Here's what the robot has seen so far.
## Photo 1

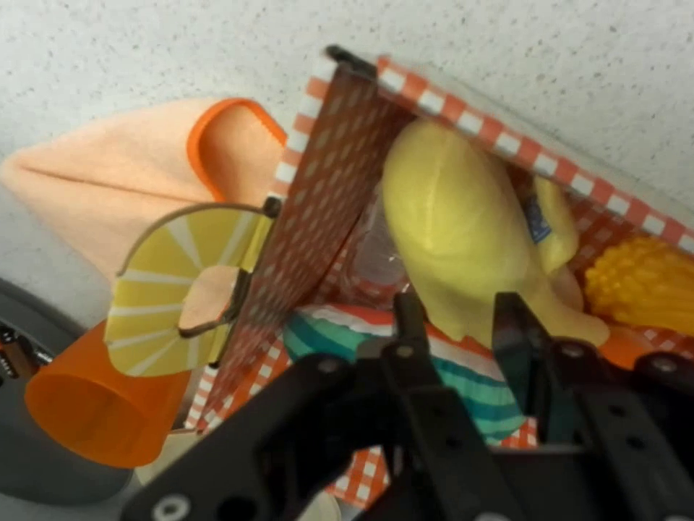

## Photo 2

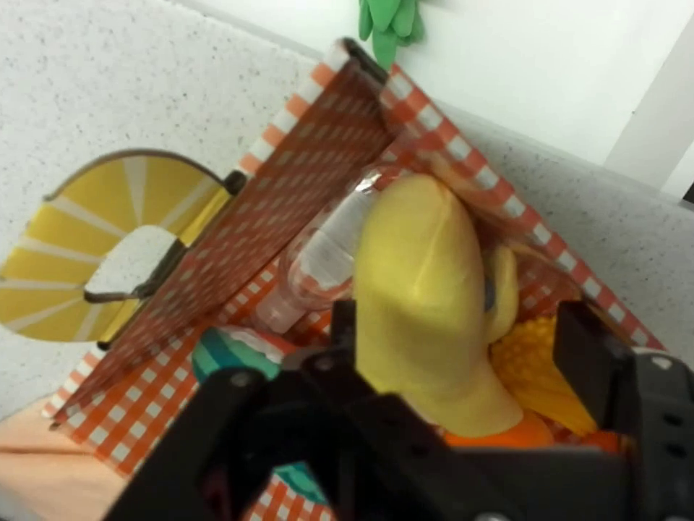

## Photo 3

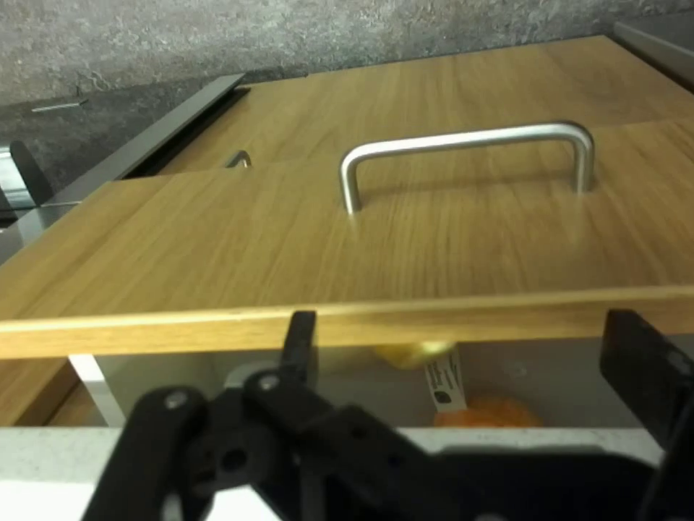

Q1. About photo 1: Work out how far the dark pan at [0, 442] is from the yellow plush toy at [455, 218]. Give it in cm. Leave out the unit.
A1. 44.0

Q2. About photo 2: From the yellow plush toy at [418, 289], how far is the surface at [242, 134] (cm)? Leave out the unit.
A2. 12.8

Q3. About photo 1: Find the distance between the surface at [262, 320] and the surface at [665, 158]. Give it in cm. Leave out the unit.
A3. 17.9

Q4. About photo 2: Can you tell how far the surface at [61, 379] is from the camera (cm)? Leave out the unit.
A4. 32.9

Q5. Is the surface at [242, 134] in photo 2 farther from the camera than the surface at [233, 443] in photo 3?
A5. yes

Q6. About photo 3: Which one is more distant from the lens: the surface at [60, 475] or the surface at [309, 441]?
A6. surface at [60, 475]

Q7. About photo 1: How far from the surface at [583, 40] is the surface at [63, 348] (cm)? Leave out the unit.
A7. 33.1

